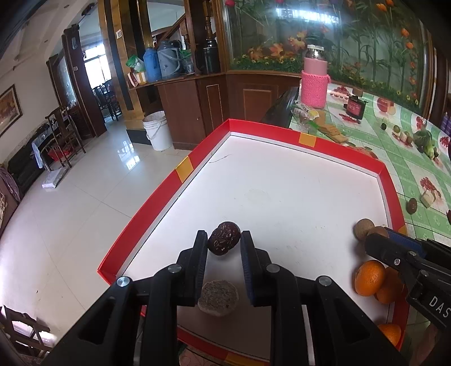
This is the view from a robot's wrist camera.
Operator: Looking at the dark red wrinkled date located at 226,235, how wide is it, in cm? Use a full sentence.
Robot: The dark red wrinkled date located at 226,235 measures 2 centimetres across.
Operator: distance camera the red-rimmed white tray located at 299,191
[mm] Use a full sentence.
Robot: Along the camera's viewing axis, the red-rimmed white tray located at 299,191 is 180 millimetres out.
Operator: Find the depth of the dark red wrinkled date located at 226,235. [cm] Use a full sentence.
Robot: Measured from the camera, the dark red wrinkled date located at 226,235 is 12 centimetres away.
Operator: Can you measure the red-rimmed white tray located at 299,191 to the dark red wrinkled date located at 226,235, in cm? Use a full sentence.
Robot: As the crow flies, the red-rimmed white tray located at 299,191 to the dark red wrinkled date located at 226,235 is 11 centimetres.
